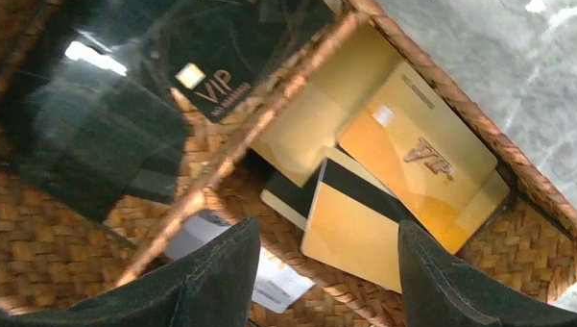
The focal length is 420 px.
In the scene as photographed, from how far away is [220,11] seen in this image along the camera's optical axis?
211mm

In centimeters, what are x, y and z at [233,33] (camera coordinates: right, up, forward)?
(-2.6, 6.5, 21.5)

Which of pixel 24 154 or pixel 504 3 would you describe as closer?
pixel 504 3

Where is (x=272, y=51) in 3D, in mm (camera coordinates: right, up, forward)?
(-8, 57, 217)

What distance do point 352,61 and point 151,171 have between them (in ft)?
0.417

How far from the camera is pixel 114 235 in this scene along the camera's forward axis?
259 millimetres

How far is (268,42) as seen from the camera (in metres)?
0.216

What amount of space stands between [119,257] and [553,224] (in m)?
0.237

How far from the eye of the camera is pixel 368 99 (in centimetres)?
20.8

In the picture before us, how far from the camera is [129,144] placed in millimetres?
238

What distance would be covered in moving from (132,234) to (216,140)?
80mm

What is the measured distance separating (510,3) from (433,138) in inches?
3.14

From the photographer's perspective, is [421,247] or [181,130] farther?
[181,130]

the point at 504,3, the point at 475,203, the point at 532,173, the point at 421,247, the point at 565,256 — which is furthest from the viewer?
the point at 475,203

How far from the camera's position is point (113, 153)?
9.48 inches

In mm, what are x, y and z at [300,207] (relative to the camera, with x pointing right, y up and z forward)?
(7, -21, 203)

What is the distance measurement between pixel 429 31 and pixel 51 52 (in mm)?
191

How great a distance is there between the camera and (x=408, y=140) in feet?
0.703

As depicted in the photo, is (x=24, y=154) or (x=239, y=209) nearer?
(x=239, y=209)

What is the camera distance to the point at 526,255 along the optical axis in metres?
0.202

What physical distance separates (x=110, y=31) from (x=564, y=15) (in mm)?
232

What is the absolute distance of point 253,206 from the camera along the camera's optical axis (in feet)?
0.612

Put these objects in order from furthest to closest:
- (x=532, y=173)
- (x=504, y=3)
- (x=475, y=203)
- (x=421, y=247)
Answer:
(x=475, y=203)
(x=504, y=3)
(x=532, y=173)
(x=421, y=247)
